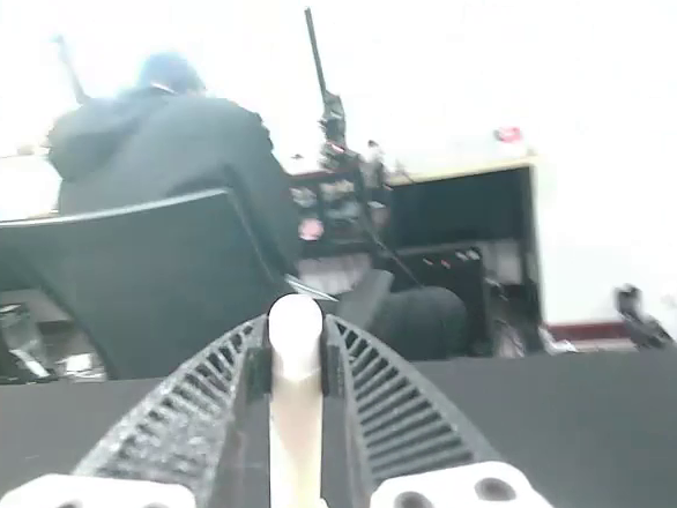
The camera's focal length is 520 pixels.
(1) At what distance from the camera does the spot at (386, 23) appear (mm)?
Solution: 1566 mm
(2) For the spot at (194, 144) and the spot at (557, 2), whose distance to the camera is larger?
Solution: the spot at (557, 2)
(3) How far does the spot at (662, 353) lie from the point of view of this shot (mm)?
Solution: 427 mm
